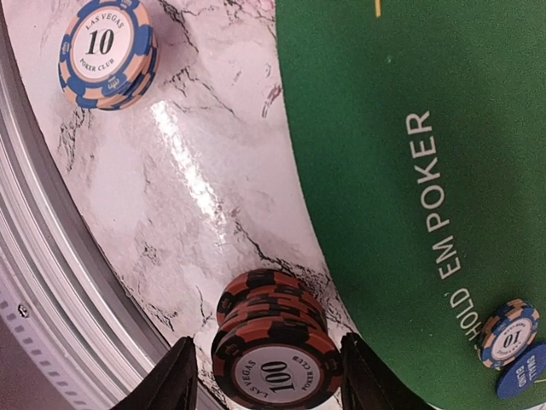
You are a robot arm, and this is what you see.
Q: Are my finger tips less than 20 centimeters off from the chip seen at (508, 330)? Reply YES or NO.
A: YES
